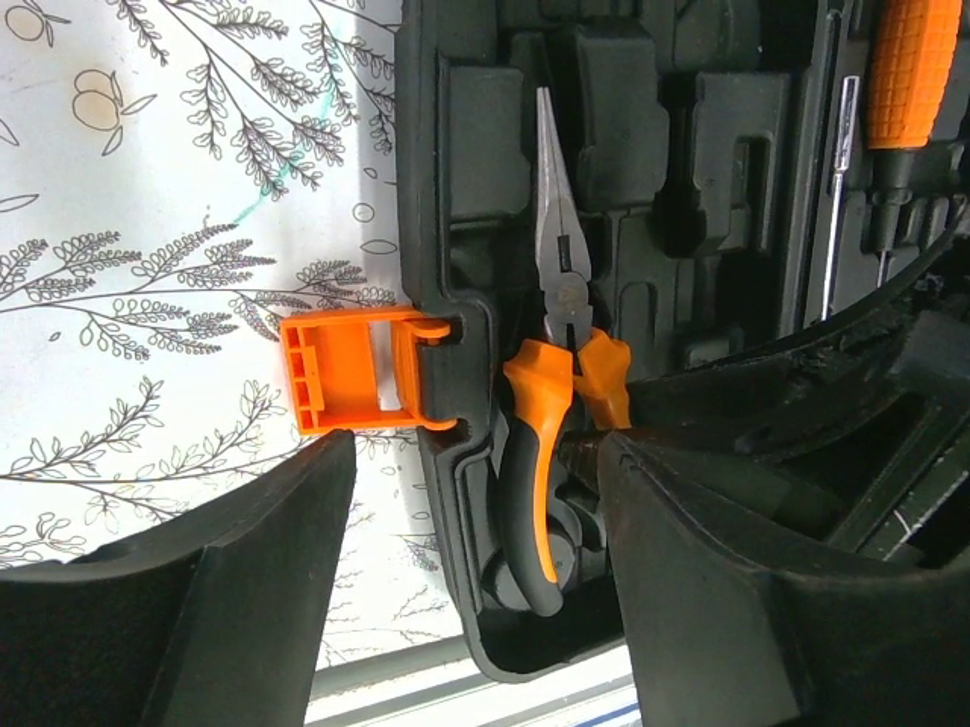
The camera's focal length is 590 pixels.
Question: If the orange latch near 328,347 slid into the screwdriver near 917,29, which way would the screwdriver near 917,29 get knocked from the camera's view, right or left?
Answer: right

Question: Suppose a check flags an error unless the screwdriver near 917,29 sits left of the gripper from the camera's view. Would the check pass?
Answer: no

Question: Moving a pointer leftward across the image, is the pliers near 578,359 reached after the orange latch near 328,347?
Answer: no

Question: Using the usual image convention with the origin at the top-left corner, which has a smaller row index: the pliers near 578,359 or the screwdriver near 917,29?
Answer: the screwdriver

